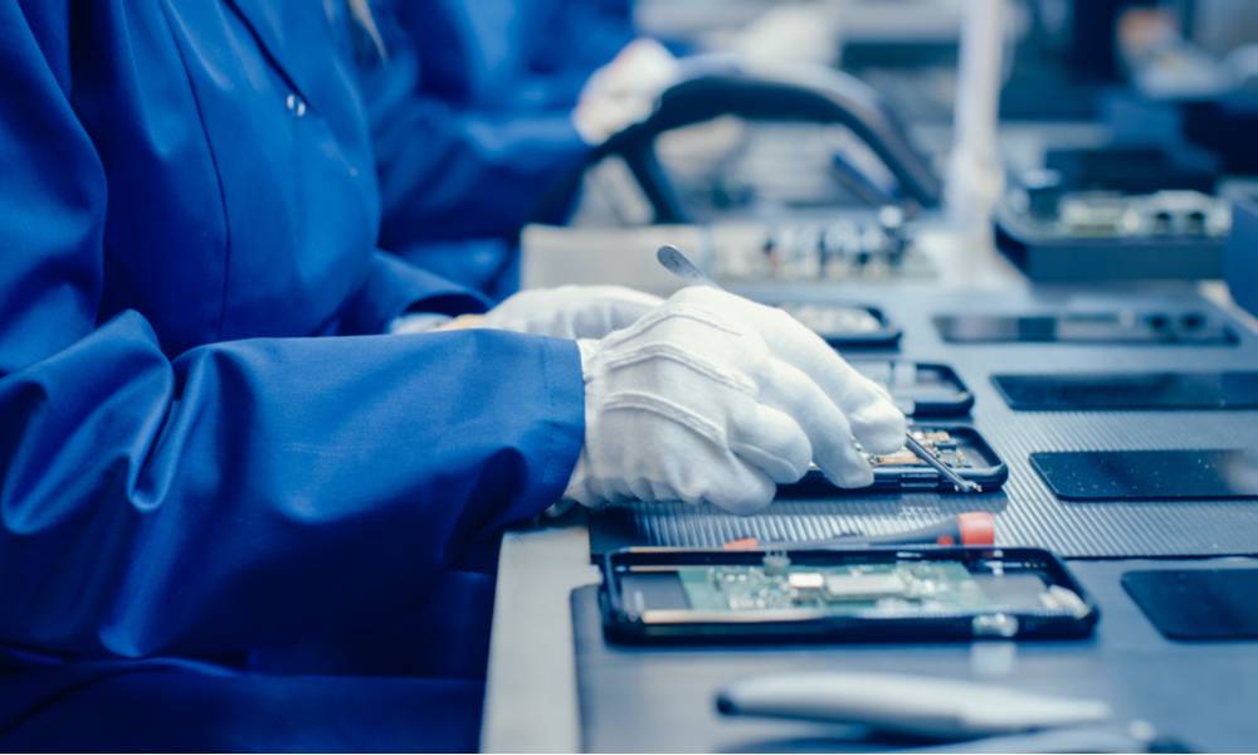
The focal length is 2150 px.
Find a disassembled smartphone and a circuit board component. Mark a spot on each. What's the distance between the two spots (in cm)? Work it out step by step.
Disassembled smartphone: at (842, 595), depth ≈ 66.5 cm
Circuit board component: at (866, 588), depth ≈ 66.7 cm
Difference in the image plane ≈ 0.8 cm
Depth difference = 66.7 - 66.5 = 0.2 cm
Straight-line distance = sqrt(difference in the image plane^2 + depth difference^2) = sqrt(0.8^2 + 0.2^2) = 0.8 cm
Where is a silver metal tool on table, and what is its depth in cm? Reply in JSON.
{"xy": [698, 277], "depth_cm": 78.4}
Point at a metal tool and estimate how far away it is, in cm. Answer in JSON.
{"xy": [908, 702], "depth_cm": 60.3}
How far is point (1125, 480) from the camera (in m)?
0.766
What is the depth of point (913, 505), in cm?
74.8
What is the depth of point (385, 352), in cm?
75.7
